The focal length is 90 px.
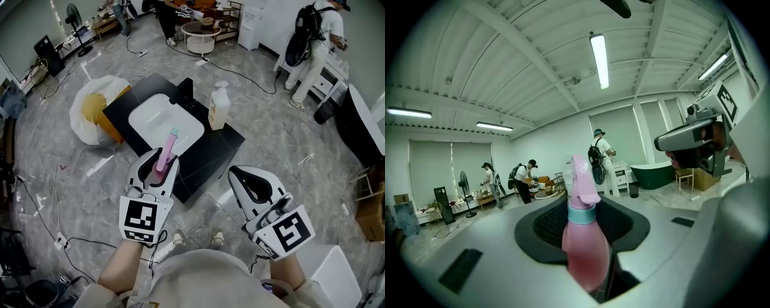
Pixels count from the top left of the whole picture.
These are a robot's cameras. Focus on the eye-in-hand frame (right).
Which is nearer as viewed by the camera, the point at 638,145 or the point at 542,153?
the point at 638,145

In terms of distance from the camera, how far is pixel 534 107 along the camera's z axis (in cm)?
257.2

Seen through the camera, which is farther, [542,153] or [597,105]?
[542,153]

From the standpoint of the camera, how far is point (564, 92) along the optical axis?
78.69 inches

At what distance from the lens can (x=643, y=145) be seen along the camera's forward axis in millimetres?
2782

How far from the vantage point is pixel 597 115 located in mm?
3213

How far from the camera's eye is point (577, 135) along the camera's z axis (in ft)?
10.936

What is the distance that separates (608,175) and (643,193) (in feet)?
3.722

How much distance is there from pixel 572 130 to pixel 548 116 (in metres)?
1.118

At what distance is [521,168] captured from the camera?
2.210m

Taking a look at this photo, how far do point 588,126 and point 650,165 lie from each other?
2419 mm

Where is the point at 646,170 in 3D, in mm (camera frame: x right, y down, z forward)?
(1780, 458, 2031)

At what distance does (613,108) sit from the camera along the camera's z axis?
299.6cm

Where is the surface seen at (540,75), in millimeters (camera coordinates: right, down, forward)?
(-797, -1615, 1458)

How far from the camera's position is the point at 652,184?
6.584ft

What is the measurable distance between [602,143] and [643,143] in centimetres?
179.9

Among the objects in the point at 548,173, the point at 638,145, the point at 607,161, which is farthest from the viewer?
the point at 548,173
